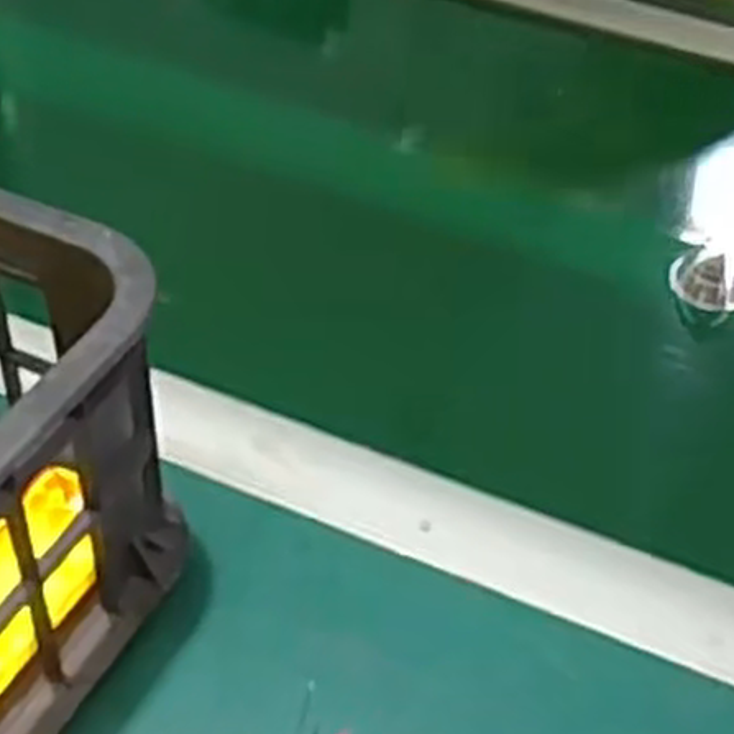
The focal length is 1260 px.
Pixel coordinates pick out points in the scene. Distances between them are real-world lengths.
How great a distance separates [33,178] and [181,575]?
74.3 centimetres

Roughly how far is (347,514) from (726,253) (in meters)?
0.25

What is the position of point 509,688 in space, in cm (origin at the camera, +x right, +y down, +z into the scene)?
(5.2, 11.5, 44.9)

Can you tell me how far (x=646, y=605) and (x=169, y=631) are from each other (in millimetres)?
181

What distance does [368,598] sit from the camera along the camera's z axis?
0.48m

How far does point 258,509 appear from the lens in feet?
1.67

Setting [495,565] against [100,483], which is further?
[495,565]

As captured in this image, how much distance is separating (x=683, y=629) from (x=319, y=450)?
0.17 metres

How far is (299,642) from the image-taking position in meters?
0.47

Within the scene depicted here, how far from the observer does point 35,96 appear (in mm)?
1105

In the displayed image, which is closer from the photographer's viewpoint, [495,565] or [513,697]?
[513,697]

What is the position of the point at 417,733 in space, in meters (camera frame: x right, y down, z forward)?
(0.018, 0.127, 0.438)

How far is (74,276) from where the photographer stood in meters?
0.42

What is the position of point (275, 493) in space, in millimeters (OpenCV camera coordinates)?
(-37, 51, 518)

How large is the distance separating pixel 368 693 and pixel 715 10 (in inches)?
23.26

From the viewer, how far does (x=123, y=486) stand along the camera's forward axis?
1.463ft

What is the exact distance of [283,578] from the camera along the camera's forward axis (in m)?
0.49

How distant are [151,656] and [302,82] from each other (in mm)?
681

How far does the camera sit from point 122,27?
1.10m

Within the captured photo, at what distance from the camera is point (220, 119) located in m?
1.08
